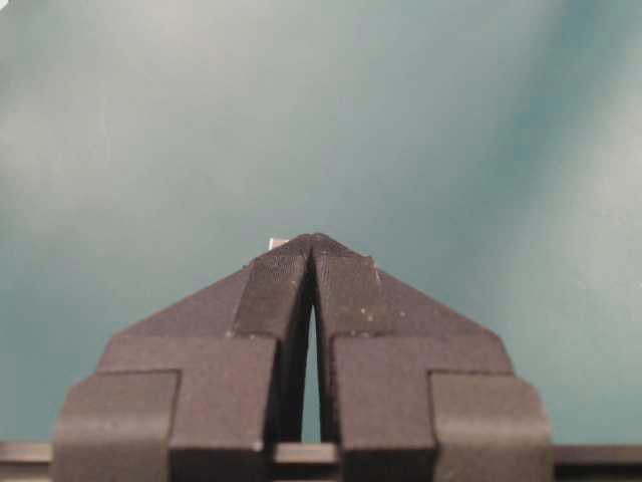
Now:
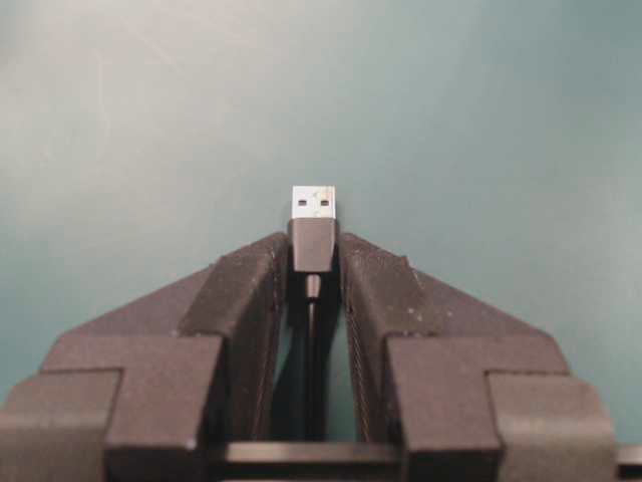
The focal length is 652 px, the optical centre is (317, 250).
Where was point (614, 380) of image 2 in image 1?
hidden
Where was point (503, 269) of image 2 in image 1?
hidden
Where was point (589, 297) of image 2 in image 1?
hidden
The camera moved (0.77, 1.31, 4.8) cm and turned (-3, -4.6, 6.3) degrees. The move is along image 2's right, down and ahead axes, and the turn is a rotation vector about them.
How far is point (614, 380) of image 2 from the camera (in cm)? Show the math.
Match in image 1: hidden, so can't triangulate
Depth: about 14.7 cm
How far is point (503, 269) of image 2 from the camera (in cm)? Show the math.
Match in image 1: hidden, so can't triangulate
Depth: about 15.8 cm
